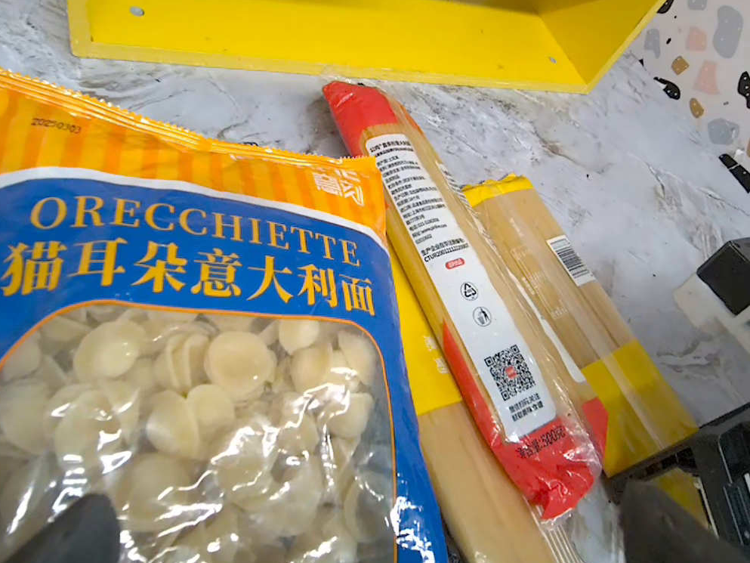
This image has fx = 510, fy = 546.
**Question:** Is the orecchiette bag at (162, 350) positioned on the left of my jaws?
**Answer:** yes

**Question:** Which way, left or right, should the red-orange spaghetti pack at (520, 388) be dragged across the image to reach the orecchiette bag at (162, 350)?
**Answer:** left

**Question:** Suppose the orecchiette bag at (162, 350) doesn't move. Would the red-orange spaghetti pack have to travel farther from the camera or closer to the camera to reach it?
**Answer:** closer

